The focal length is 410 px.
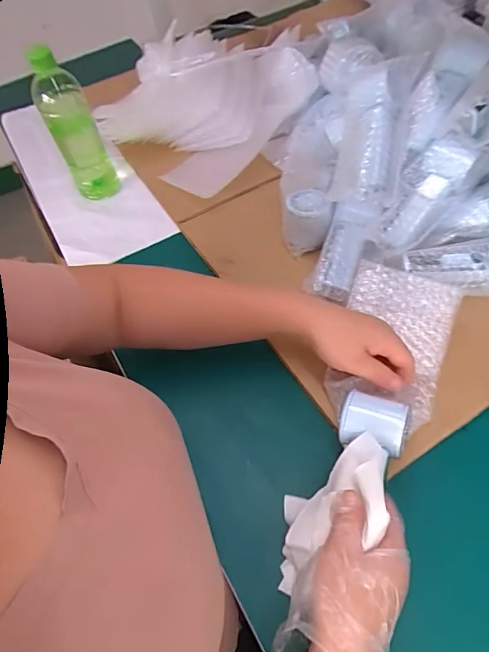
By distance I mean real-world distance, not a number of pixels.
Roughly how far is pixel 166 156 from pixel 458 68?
42.4 centimetres

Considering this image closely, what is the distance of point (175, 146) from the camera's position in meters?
0.662

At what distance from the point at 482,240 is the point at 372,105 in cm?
21.2

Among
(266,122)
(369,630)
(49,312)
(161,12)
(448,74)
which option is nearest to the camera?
(369,630)

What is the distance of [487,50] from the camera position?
0.487m

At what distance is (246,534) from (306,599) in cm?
11.1

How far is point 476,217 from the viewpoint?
0.491 metres

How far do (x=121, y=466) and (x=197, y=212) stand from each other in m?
0.415

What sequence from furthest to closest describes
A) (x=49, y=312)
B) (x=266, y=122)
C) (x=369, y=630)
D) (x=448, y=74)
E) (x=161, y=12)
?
(x=161, y=12) → (x=266, y=122) → (x=448, y=74) → (x=49, y=312) → (x=369, y=630)

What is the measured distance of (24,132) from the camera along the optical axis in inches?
32.06

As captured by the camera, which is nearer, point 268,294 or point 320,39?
point 268,294

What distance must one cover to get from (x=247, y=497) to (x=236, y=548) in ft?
0.157

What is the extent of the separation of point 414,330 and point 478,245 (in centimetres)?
13.0

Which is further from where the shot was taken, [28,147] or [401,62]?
[28,147]

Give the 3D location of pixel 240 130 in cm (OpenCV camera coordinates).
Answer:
(-0.6, -29.4, 62.0)

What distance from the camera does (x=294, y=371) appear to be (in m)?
0.481

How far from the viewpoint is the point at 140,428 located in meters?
0.302

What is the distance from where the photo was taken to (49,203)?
25.82 inches

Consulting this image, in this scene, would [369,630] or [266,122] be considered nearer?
[369,630]

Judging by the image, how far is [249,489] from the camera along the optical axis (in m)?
0.434

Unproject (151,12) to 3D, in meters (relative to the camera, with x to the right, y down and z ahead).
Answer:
(-0.175, -0.588, 0.773)

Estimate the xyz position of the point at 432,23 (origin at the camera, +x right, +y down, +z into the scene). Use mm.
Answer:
(260, -417, 569)

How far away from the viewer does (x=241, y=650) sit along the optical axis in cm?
44.9
